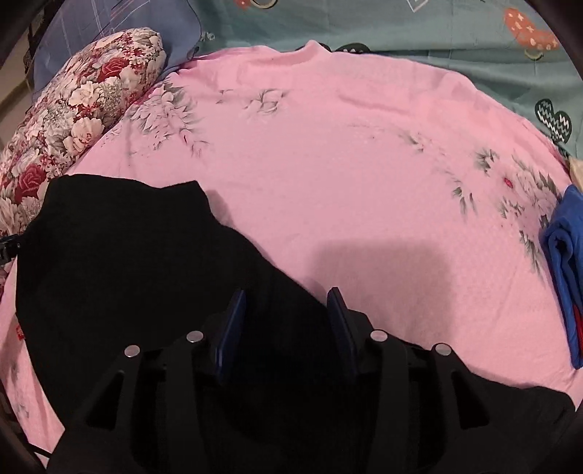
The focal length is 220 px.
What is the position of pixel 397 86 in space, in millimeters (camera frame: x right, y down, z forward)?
(148, -205, 228)

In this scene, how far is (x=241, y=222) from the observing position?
0.163m

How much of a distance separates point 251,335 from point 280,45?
526mm

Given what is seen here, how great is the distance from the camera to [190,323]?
11.5 centimetres

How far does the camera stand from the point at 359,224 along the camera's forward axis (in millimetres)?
154

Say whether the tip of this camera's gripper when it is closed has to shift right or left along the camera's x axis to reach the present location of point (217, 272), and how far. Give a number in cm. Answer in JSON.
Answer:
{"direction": "left", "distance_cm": 4.4}

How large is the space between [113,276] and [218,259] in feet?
0.264

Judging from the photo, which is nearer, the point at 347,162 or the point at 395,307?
the point at 395,307

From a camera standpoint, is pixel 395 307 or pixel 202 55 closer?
pixel 395 307

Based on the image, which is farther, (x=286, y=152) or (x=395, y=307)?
(x=286, y=152)

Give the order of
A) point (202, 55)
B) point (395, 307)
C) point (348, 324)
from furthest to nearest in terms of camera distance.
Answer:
1. point (202, 55)
2. point (395, 307)
3. point (348, 324)

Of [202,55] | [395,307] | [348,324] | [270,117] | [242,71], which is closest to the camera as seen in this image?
[348,324]

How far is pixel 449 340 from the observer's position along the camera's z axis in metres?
0.106

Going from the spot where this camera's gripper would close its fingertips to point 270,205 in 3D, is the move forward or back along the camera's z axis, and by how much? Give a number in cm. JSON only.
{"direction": "forward", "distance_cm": 3.9}

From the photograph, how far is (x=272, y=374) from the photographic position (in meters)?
0.110

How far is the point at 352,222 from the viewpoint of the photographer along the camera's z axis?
0.156 m

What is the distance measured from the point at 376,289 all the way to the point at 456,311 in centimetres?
6.3

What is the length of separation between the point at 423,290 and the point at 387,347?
79mm

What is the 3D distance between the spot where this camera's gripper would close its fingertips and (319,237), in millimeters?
47

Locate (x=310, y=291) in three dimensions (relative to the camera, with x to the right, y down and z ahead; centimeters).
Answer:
(1.3, 3.3, 13.3)

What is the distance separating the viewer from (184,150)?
0.215 meters

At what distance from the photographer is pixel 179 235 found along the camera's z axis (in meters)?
0.138

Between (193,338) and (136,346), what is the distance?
0.024 m

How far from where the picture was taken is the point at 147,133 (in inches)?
9.90

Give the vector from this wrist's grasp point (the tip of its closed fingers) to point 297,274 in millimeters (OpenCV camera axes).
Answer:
(4, -13, 10)

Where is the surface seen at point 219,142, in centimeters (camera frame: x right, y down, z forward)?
(-7.3, -10.1, 21.3)

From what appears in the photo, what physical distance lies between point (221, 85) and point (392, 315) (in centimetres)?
35.5
